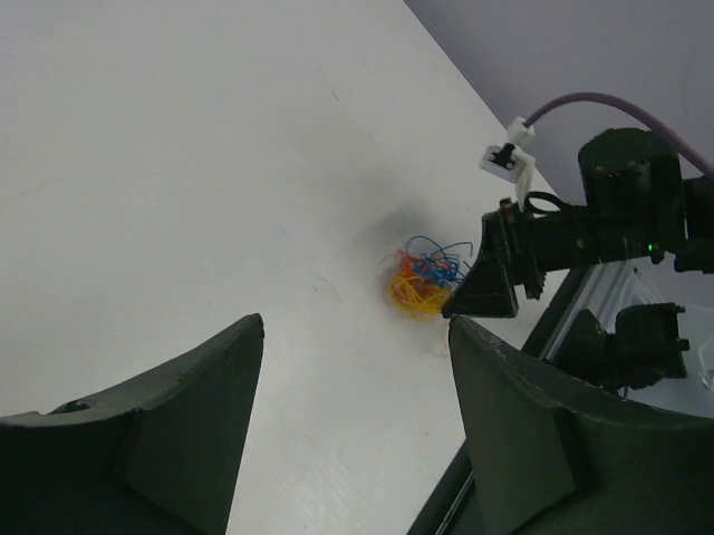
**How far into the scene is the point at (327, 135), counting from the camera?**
54.7cm.

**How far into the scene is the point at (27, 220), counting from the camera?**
35.0cm.

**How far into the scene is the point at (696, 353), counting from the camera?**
77.9cm.

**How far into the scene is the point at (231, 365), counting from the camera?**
11.4cm.

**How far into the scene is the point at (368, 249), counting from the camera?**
51.2cm.

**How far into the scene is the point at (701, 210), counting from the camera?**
33.2cm.

